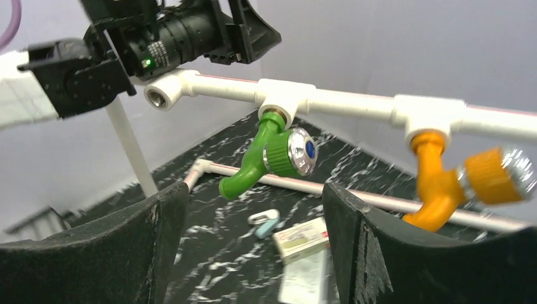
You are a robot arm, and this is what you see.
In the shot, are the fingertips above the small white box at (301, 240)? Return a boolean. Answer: True
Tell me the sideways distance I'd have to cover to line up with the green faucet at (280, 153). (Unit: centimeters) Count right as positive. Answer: 1.8
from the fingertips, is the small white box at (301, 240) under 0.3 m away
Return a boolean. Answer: False
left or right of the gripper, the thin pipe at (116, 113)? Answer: left
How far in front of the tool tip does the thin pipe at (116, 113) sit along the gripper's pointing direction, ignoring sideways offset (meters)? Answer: 0.237
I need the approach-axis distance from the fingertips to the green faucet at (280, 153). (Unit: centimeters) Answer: 5.6
